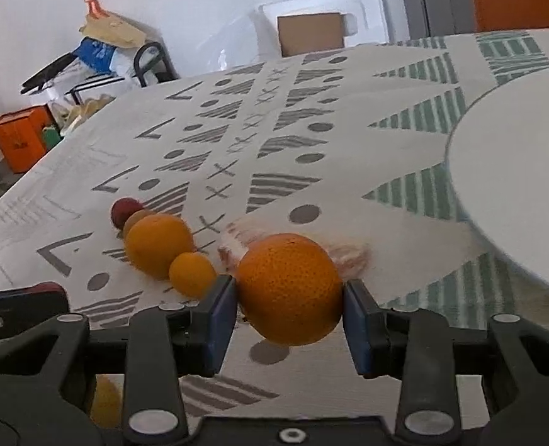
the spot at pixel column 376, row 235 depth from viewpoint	9.6 inches
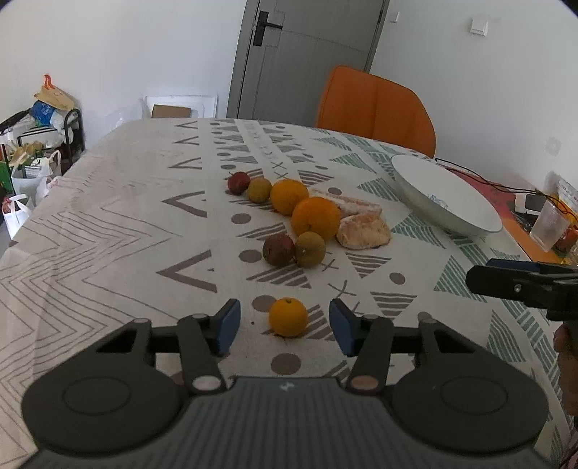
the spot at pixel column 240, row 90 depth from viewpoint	57.1 inches
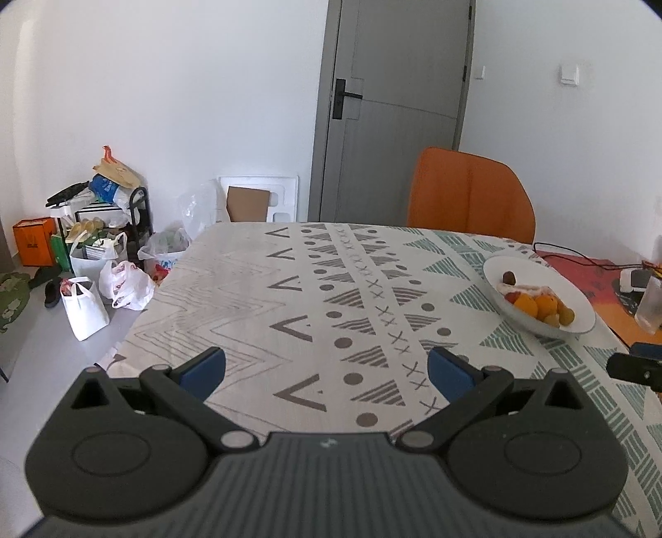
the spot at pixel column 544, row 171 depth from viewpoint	39.9 inches
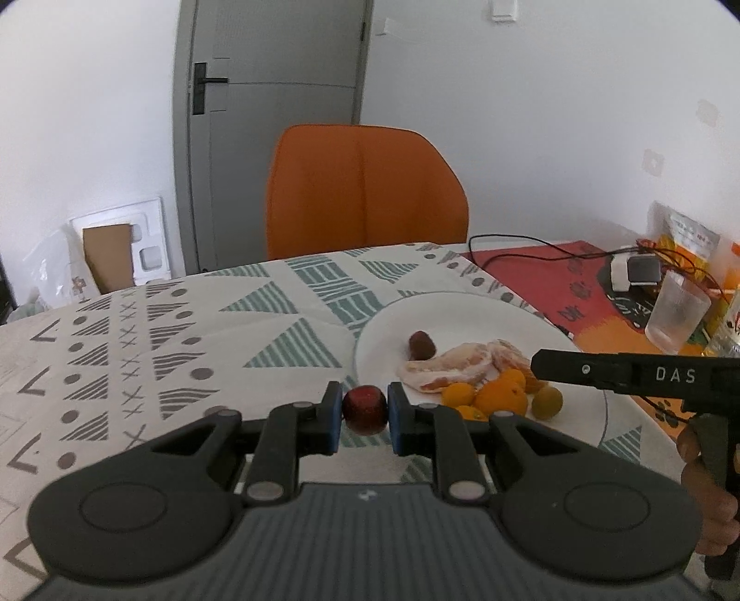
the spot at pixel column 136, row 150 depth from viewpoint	43.1 inches
